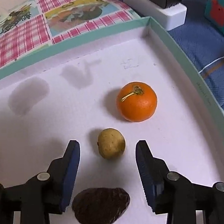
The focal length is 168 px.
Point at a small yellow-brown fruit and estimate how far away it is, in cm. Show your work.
Location: (111, 143)
Opposite edges: (109, 128), (112, 159)
Span in the image = sqrt((112 - 109)^2 + (159 - 128)^2) = 31 px
Physical span ≈ 2.5 cm
Distance = focal length * physical span / span in the image = 168 * 2.5 / 31 = 13.5 cm
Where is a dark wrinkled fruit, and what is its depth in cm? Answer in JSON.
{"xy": [101, 207], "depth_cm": 10.2}
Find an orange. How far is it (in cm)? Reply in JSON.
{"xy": [136, 101], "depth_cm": 13.5}
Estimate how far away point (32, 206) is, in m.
0.056
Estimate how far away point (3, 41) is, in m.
0.264
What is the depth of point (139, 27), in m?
0.193
